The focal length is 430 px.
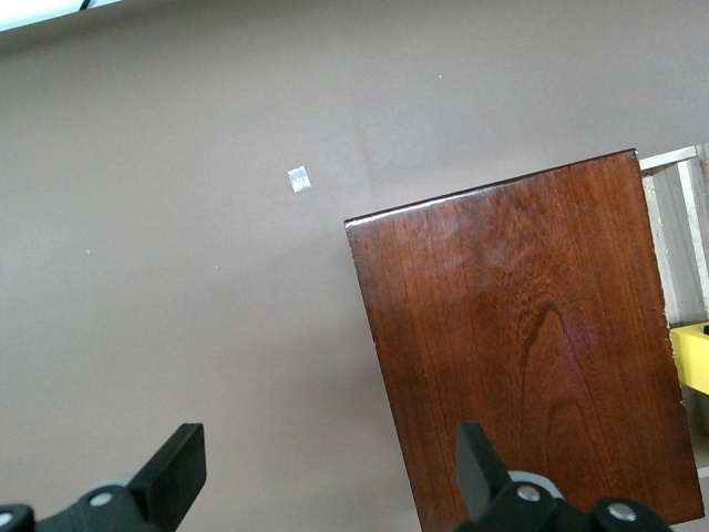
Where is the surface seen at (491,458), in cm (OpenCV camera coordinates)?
(3.8, 5.4, 12.3)

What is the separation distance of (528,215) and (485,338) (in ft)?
0.373

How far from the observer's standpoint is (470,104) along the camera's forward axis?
1.846 ft

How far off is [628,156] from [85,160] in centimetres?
65.0

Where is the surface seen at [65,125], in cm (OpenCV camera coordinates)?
(-40.2, -19.9, 58.5)

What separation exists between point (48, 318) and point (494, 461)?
69.1cm

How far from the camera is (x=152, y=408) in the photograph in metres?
0.619

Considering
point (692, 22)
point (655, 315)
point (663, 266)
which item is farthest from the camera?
point (692, 22)

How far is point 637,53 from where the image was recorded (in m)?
0.548

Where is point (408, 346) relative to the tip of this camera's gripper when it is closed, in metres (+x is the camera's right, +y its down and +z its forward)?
(0.055, 0.005, 0.220)

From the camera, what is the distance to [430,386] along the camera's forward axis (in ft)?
1.270

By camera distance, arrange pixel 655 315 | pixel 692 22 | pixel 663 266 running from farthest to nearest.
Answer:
1. pixel 692 22
2. pixel 663 266
3. pixel 655 315

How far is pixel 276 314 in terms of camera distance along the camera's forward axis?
59.9cm

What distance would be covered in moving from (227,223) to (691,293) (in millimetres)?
549

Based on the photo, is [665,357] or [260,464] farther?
[260,464]

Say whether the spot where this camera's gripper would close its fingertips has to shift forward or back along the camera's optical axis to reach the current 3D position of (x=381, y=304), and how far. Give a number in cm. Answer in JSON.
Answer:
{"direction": "forward", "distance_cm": 21.7}

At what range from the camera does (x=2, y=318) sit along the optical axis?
61.5 cm

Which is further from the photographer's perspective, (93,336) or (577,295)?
(93,336)

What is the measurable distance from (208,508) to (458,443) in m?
0.617

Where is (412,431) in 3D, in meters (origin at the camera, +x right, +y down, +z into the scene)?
(0.050, 0.147, 0.392)

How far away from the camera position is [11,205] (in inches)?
23.57

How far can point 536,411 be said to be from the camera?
38.6cm

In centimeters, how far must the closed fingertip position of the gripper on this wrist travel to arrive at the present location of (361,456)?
49.3

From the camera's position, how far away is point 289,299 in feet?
1.957

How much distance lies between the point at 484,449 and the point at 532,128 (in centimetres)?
53.3

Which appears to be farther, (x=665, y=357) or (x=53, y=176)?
(x=53, y=176)

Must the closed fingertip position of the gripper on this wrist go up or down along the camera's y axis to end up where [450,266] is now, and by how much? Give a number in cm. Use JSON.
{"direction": "up", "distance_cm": 6.6}
